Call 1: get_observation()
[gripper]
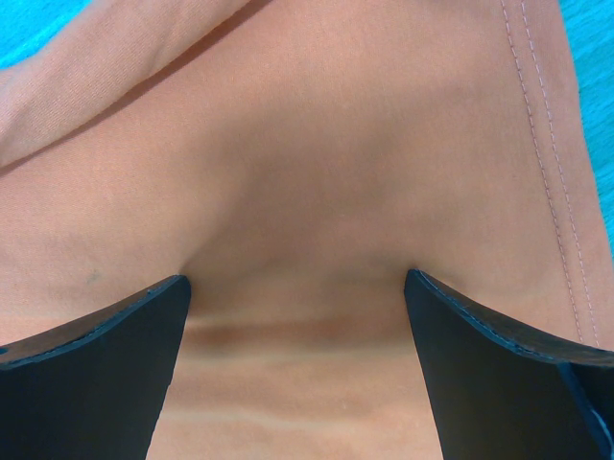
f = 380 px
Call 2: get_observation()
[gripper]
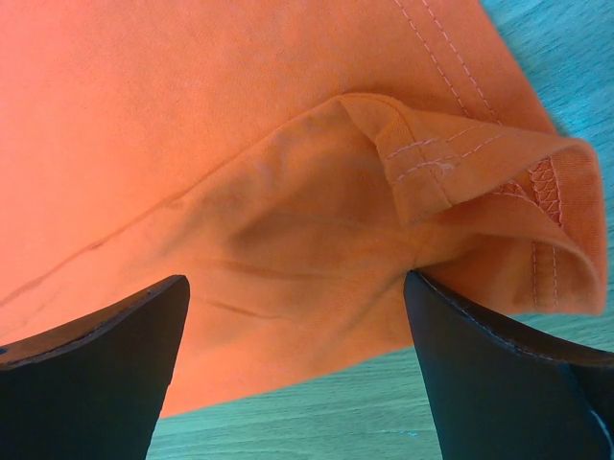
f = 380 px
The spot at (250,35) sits 129 mm from the camera.
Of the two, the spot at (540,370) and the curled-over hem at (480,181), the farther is the curled-over hem at (480,181).
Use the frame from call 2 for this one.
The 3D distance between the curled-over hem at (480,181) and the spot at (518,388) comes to 61 mm.
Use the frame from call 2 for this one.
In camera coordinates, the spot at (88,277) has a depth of 205 mm.
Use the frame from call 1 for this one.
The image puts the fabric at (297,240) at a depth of 148 mm.
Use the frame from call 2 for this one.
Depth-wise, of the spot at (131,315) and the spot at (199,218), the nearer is the spot at (131,315).
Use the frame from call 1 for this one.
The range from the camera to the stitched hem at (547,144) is 136 mm.
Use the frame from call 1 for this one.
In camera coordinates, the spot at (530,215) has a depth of 144 mm.
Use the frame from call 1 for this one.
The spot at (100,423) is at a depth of 87 mm.
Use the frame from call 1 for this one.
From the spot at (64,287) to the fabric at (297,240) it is 99 mm.
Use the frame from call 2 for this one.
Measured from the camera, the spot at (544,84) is 111 mm away.
